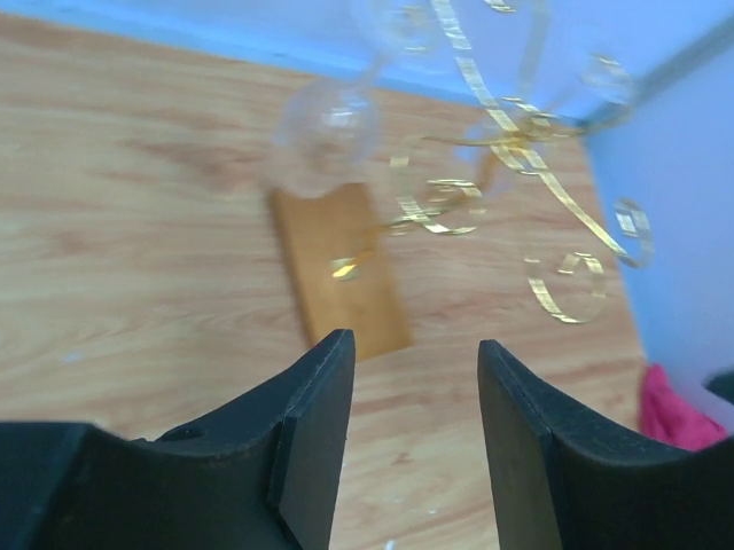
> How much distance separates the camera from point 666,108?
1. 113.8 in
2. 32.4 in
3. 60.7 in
2
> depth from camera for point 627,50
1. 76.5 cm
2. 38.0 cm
1
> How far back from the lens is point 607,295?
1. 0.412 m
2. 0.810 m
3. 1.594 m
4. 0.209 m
2
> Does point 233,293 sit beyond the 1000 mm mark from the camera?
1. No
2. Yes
1
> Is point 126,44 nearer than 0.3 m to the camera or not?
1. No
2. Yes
1
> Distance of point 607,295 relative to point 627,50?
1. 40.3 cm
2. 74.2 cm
1
